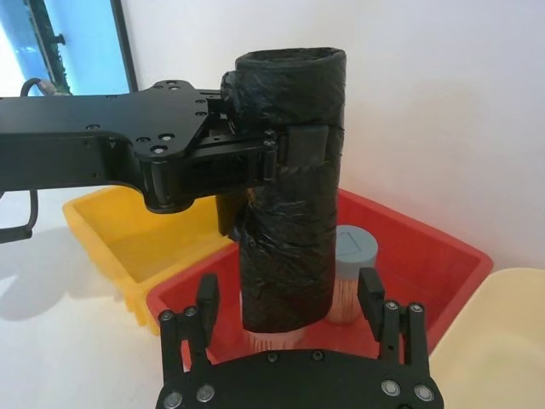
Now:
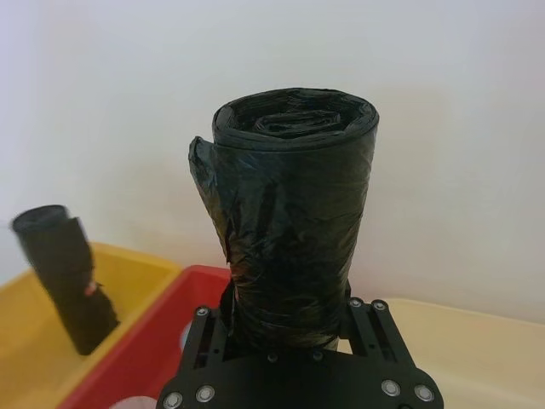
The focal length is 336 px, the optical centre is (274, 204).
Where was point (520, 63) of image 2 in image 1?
out of view
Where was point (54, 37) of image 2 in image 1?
out of view
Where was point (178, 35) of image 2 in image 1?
out of view
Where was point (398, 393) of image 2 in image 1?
on the gripper
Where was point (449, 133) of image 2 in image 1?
out of view
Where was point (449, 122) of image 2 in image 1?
out of view
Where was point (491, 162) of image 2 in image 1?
out of view
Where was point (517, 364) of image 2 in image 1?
out of view
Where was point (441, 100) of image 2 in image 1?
out of view
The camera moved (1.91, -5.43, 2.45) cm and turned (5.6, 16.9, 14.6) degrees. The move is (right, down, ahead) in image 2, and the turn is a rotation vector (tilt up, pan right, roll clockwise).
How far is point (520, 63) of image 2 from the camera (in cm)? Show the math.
In image 1: out of view, so can't triangulate
Estimated depth ~ 21.7 cm
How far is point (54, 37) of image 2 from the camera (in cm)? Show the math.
In image 1: out of view, so can't triangulate
Estimated depth ~ 38.1 cm
